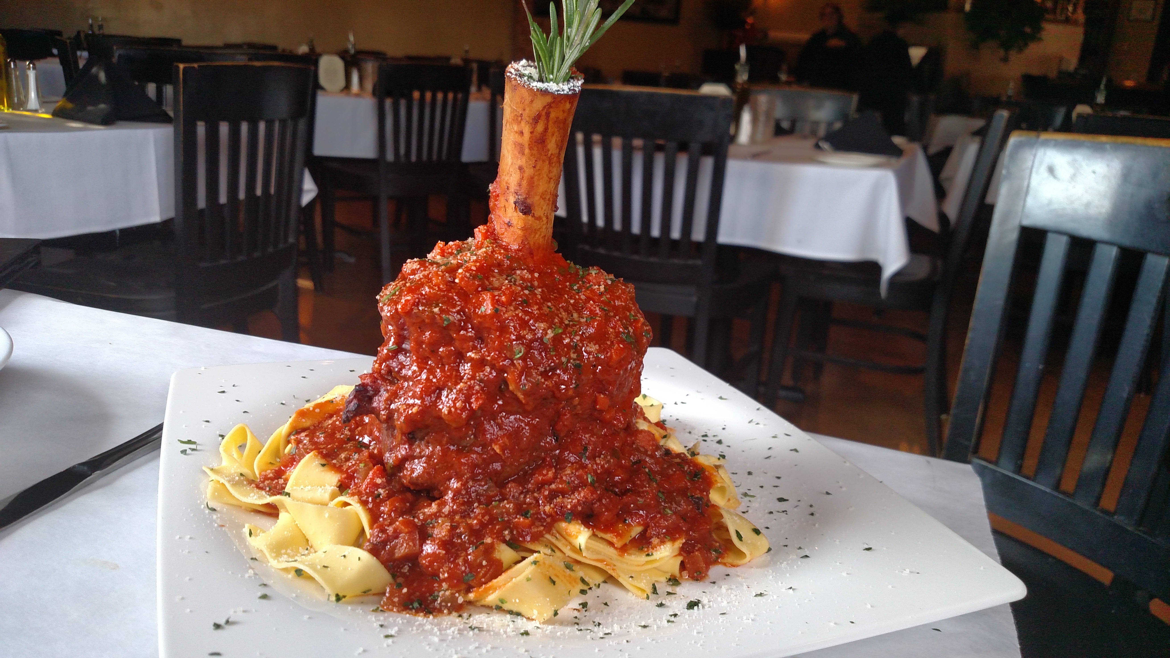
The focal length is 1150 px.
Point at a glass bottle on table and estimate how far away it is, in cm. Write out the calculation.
Position in the image: (741, 86)
Opposite edges: (737, 129), (743, 43)
Size in pixels = √((743 − 737)² + (129 − 43)²) = 86 px
Physical size ≈ 24.6 cm
Distance from the camera = focal length × physical size ÷ size in pixels = 1150 × 24.6 ÷ 86 = 329.0 cm
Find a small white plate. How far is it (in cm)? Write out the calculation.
Position in the image: (851, 159)
Opposite edges: (812, 157), (890, 161)
Size in pixels = √((890 − 812)² + (161 − 157)²) = 78 px
Physical size ≈ 18.1 cm
Distance from the camera = focal length × physical size ÷ size in pixels = 1150 × 18.1 ÷ 78 = 266.9 cm
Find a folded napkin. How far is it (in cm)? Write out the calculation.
Position in the image: (107, 97)
Opposite edges: (67, 90), (170, 115)
Size in pixels = √((170 − 67)² + (115 − 90)²) = 106 px
Physical size ≈ 22.2 cm
Distance from the camera = focal length × physical size ÷ size in pixels = 1150 × 22.2 ÷ 106 = 240.8 cm
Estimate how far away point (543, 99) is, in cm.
109.1
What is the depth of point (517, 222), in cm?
114.6
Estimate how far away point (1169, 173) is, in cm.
128.2
